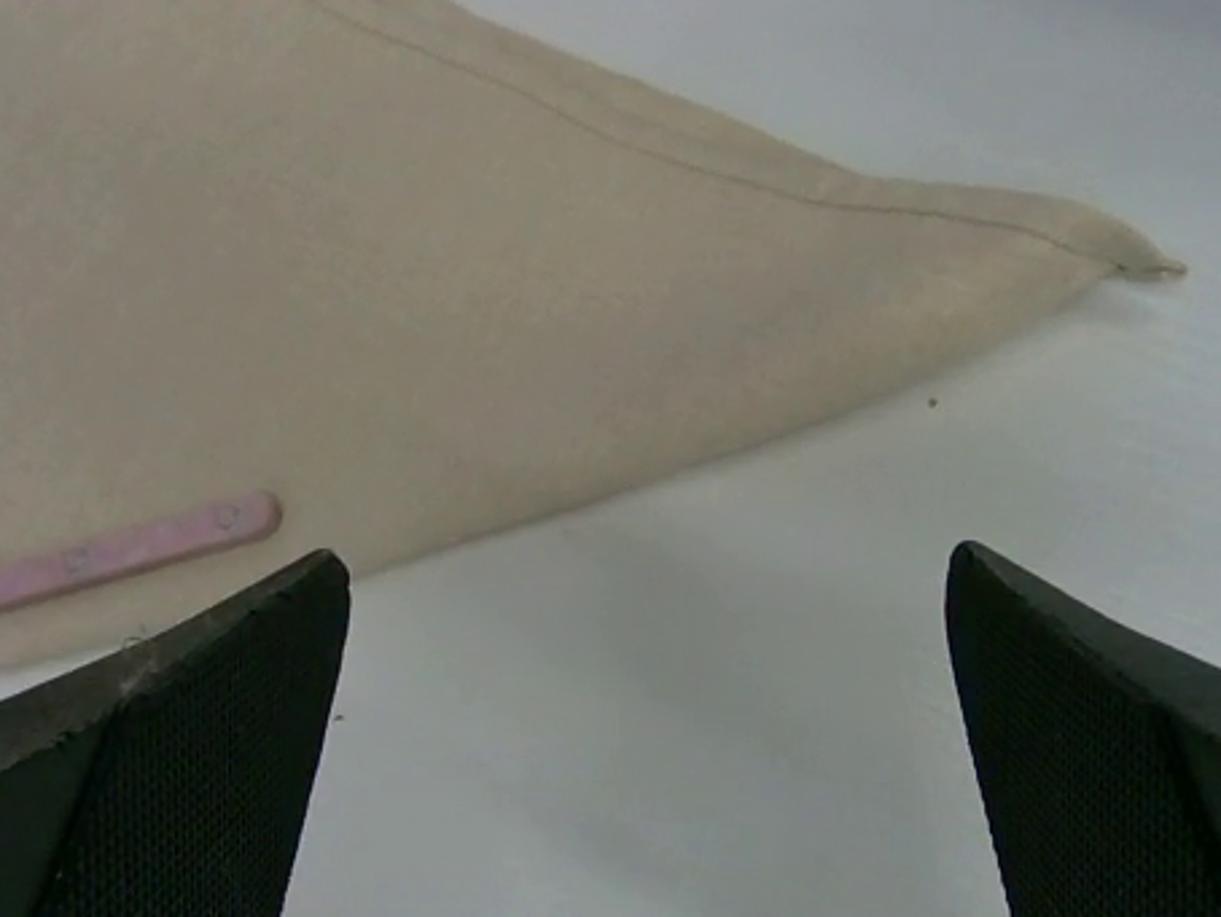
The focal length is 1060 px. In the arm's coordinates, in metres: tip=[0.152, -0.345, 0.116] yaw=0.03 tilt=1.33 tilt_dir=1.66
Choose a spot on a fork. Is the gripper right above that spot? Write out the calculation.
Fork: pixel (229, 523)
Where the gripper would land: (750, 716)
Error right in the image ≈ -0.140 m
Error up in the image ≈ 0.058 m
Image right, in the arm's axes = (cos(yaw), sin(yaw)) = (cos(0.03), sin(0.03)) = (1.000, 0.030)
Image up, in the arm's axes = (-sin(yaw), cos(yaw)) = (-0.030, 1.000)
Move = error right × image right + error up × image up = -0.140 × (1.000, 0.030) + 0.058 × (-0.030, 1.000) = (-0.142, 0.054) m
Goal = tip + move = (0.152, -0.345) + (-0.142, 0.054) = (0.010, -0.291) m
Length of the move = √((-0.142)² + 0.054²) = 0.152 m
Lined up (within 0.02 m)? 0.152 ≥ 0.02, so no
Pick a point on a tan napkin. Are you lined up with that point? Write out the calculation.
Tan napkin: pixel (176, 208)
Where the gripper would land: (750, 716)
Error right in the image ≈ -0.179 m
Error up in the image ≈ 0.170 m
Image right, in the arm's axes = (cos(yaw), sin(yaw)) = (cos(0.03), sin(0.03)) = (1.000, 0.030)
Image up, in the arm's axes = (-sin(yaw), cos(yaw)) = (-0.030, 1.000)
Move = error right × image right + error up × image up = -0.179 × (1.000, 0.030) + 0.170 × (-0.030, 1.000) = (-0.184, 0.165) m
Goal = tip + move = (0.152, -0.345) + (-0.184, 0.165) = (-0.032, -0.180) m
Length of the move = √((-0.184)² + 0.165²) = 0.247 m
Lined up (within 0.02 m)? 0.247 ≥ 0.02, so no
